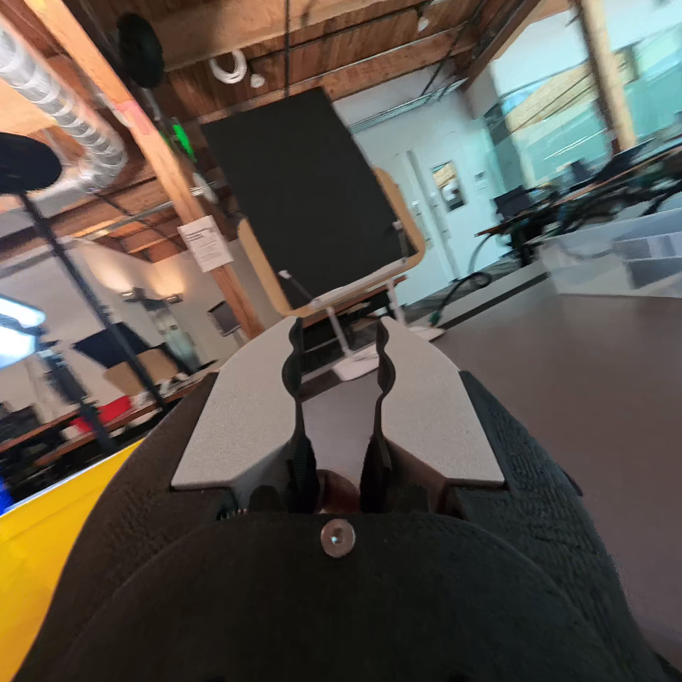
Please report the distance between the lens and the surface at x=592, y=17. 122.0 in
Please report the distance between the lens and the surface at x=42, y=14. 62.5 in
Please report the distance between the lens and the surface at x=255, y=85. 125.0 in
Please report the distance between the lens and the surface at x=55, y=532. 11.9 in
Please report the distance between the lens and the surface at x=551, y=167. 177.5 in
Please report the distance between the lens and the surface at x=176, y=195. 99.1 in
